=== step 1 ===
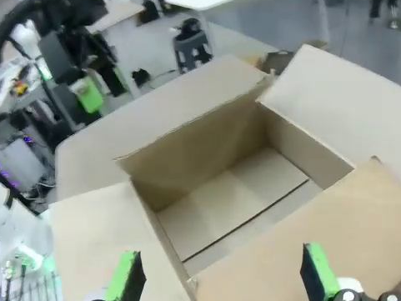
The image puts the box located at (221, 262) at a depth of 26.6 cm.
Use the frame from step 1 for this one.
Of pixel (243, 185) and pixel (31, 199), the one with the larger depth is pixel (31, 199).
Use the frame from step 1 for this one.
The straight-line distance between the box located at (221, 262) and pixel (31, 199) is 221.5 cm.
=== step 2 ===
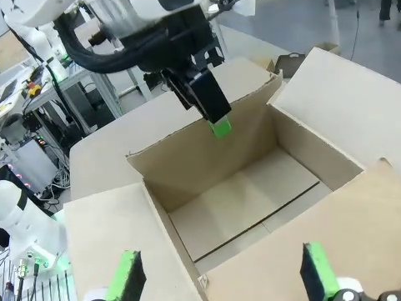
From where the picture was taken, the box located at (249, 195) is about 49.8 cm away.
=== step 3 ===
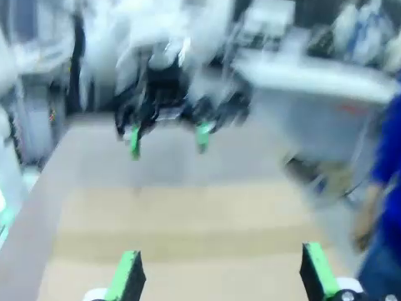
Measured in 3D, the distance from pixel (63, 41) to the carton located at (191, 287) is 303.7 cm.
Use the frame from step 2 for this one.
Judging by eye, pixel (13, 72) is 247.4 cm from the camera.
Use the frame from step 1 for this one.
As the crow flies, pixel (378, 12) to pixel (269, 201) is 284.3 cm.
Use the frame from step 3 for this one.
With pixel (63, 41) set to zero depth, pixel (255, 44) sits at 151.0 cm.
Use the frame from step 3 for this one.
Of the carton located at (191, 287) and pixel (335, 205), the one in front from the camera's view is the carton located at (191, 287).
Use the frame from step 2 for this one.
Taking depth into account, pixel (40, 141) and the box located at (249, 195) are 212.3 cm apart.
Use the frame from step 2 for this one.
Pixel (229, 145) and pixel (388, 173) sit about 27.5 cm from each other.
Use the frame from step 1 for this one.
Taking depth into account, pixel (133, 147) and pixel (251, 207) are 34.3 cm apart.
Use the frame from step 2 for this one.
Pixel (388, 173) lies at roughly 27.6 cm from the camera.
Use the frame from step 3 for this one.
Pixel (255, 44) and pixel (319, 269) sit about 446.7 cm from each other.
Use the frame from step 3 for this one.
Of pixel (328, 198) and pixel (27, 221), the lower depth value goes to pixel (27, 221).
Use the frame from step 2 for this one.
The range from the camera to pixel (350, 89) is 39.2 cm.
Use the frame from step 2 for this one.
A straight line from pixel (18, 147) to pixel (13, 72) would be 94.6 cm long.
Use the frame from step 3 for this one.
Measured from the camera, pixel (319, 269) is 10.9 cm away.
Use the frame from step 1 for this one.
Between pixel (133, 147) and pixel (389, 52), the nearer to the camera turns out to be pixel (133, 147).
